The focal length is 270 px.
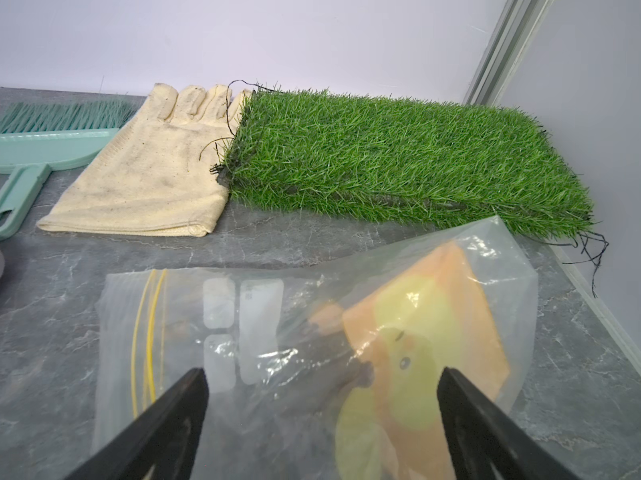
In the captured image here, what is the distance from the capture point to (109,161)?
27.1cm

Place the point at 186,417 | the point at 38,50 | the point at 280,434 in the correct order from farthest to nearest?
the point at 38,50
the point at 280,434
the point at 186,417

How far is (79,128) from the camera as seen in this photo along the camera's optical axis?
308 millimetres

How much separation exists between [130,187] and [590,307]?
40.9 centimetres

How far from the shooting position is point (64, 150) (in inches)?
11.08

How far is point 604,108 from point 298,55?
1.125 ft

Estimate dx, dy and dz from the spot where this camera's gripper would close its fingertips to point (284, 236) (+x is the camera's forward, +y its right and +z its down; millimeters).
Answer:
(136, -31, -52)

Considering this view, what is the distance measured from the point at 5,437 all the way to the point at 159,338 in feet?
0.245

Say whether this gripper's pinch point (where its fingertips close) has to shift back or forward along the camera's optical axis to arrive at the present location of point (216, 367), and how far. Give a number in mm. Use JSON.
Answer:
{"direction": "forward", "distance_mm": 70}

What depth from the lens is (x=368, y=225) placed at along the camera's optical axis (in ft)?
0.809

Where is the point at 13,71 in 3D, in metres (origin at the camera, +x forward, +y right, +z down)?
(0.345, -0.400, -0.205)

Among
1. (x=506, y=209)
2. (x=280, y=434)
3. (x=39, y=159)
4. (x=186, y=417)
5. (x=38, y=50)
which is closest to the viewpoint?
(x=186, y=417)

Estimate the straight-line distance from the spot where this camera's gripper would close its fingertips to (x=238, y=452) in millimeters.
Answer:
83

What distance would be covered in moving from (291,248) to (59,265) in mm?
173

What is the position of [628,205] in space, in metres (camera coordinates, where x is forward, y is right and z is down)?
(0.244, 0.280, -0.029)

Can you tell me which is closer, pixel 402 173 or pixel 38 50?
pixel 402 173

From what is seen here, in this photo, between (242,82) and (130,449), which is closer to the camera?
(130,449)

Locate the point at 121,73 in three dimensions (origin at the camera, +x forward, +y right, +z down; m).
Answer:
(0.353, -0.264, -0.206)

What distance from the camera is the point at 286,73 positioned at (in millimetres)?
362

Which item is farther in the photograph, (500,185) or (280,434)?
(500,185)

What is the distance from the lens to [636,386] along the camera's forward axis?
0.590ft

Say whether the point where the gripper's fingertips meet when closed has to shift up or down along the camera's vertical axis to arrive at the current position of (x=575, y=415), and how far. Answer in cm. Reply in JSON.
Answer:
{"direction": "down", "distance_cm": 5.1}

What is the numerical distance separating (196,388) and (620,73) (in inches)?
16.72

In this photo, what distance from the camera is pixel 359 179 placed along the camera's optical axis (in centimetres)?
22.6

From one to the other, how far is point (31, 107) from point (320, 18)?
14.79 inches

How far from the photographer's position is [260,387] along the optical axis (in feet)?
0.529

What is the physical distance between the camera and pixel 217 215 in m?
0.233
